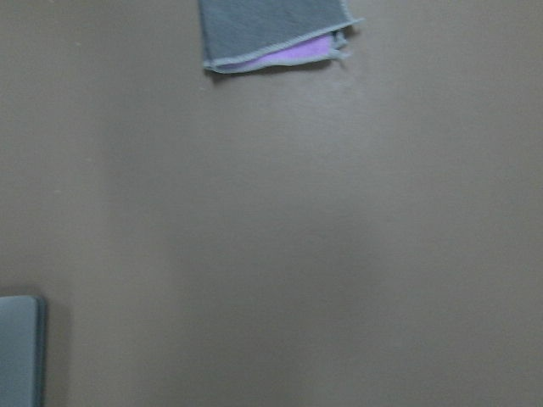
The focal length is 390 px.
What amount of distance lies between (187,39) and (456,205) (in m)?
0.273

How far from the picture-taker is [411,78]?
33.4cm

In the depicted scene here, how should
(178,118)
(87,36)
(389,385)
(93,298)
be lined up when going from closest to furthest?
1. (389,385)
2. (93,298)
3. (178,118)
4. (87,36)

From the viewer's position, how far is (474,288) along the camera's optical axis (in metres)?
0.298

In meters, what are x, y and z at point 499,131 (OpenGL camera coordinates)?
(0.185, 0.057, -0.320)

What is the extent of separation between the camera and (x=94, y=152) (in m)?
0.341

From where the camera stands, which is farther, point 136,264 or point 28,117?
point 28,117

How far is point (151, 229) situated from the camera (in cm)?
32.4

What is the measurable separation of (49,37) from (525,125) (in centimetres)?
42.8

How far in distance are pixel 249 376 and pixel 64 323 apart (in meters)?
0.154

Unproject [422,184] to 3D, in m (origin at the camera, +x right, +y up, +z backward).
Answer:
(0.120, 0.014, -0.316)

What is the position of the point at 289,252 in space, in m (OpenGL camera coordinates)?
(0.014, -0.040, -0.313)

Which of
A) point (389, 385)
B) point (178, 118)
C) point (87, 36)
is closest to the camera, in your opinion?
point (389, 385)

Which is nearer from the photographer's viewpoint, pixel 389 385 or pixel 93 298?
pixel 389 385

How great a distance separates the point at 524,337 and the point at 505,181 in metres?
0.118

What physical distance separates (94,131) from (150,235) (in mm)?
107

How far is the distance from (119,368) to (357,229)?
0.707ft

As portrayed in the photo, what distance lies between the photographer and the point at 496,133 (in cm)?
31.9

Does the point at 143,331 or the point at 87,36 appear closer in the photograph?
the point at 143,331

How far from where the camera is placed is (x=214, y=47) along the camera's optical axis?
34.4 centimetres

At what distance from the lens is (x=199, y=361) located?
0.301 meters

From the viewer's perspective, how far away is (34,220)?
33.2cm

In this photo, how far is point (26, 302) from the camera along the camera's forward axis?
0.310 m
